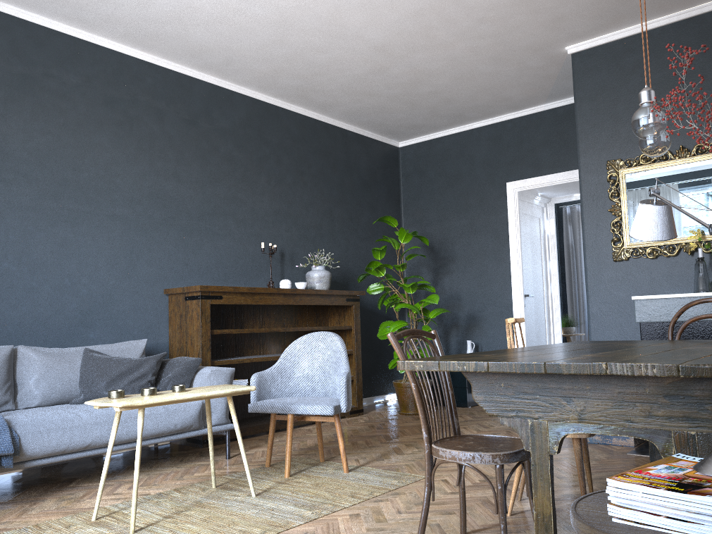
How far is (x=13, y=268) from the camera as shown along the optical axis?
13.1 feet

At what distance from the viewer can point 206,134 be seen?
5273 mm

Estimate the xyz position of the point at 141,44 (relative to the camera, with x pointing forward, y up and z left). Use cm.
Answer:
(472, 167, 161)

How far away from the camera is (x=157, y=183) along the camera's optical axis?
4861 millimetres

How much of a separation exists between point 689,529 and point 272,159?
5.16 meters

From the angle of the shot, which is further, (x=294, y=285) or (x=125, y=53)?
(x=294, y=285)

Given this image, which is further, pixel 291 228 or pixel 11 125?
pixel 291 228

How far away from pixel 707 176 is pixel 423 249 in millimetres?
3319

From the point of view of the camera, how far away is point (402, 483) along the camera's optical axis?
129 inches

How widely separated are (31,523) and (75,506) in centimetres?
27

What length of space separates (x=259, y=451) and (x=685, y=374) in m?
3.36

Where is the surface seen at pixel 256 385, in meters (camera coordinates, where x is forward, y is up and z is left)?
(3.76, -0.71, 0.60)

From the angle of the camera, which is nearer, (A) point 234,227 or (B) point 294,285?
(A) point 234,227

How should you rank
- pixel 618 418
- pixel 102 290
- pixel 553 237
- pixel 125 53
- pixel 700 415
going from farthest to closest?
pixel 553 237 > pixel 125 53 > pixel 102 290 > pixel 618 418 > pixel 700 415

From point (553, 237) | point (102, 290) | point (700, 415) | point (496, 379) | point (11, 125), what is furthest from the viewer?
point (553, 237)

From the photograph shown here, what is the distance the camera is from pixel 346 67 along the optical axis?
5252 mm

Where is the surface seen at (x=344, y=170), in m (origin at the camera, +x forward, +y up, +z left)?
(6.63, 1.03, 0.13)

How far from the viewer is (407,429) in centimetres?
499

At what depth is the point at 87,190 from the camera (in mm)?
4416

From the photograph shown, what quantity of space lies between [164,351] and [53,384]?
111 centimetres

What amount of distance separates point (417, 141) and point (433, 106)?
3.40 feet

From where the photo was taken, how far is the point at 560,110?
20.4ft

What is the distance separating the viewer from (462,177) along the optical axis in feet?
22.6
